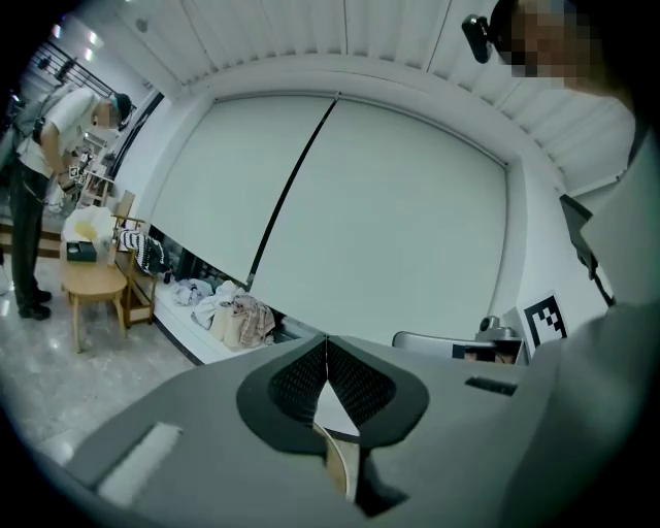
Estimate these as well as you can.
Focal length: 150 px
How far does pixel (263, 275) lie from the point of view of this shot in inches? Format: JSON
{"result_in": 41.5}
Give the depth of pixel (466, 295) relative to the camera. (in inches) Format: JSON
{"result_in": 35.4}
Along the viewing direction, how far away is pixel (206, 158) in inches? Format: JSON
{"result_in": 47.5}
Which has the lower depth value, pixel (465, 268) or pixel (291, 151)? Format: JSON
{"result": "pixel (465, 268)"}
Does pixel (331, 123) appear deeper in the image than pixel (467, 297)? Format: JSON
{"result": true}
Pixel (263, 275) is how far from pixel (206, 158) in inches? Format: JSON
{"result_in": 57.3}
